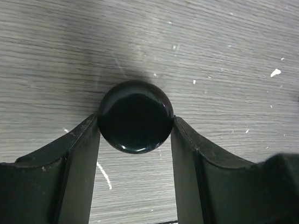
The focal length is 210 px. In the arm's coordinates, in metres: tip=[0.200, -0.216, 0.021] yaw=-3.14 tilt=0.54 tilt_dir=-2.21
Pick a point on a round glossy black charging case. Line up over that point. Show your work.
Round glossy black charging case: pixel (135, 116)
Spot straight below the gripper: (133, 120)
Offset right in the image ≈ -0.004 m
Offset up in the image ≈ 0.013 m
Image right, in the arm's axes = (cos(yaw), sin(yaw)) = (cos(-3.14), sin(-3.14)) = (-1.000, -0.002)
Image up, in the arm's axes = (-sin(yaw), cos(yaw)) = (0.002, -1.000)
Move = offset right × image right + offset up × image up = -0.004 × (-1.000, -0.002) + 0.013 × (0.002, -1.000) = (0.004, -0.013) m
New position = tip + move = (0.200, -0.216) + (0.004, -0.013) = (0.204, -0.229) m
Length of the move = √(0.004² + (-0.013)²) = 0.014 m
Lined up before moving (within 0.02 m)? 0.014 < 0.02, so yes
